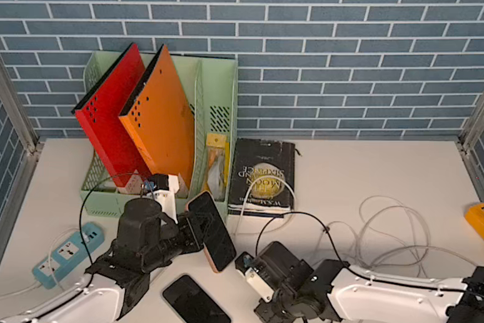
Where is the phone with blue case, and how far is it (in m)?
(206, 318), 0.911 m
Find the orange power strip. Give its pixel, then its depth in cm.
(483, 219), 104.4 cm
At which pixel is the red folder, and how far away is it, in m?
(98, 114), 0.887 m
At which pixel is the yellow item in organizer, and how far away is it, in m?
(217, 148), 1.188 m
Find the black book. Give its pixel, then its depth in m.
(262, 185), 1.102 m
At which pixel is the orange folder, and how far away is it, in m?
(153, 113), 0.886 m
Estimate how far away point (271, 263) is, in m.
0.715
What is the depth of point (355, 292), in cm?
60.4
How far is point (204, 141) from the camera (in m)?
1.194
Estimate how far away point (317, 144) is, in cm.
125.1
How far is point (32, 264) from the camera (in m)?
0.975
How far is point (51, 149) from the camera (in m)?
1.224
